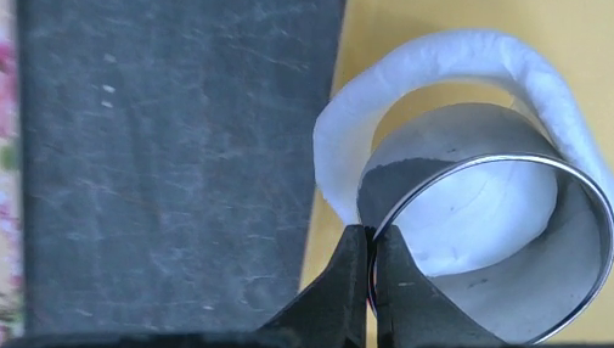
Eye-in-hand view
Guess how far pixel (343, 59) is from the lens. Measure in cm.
20.6 centimetres

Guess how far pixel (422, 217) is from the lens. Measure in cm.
16.1 centimetres

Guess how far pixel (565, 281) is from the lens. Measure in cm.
14.6 centimetres

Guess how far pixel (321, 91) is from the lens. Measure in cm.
21.6 centimetres

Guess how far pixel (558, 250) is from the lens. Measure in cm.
15.2 centimetres

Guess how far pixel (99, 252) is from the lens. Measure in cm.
28.1 centimetres

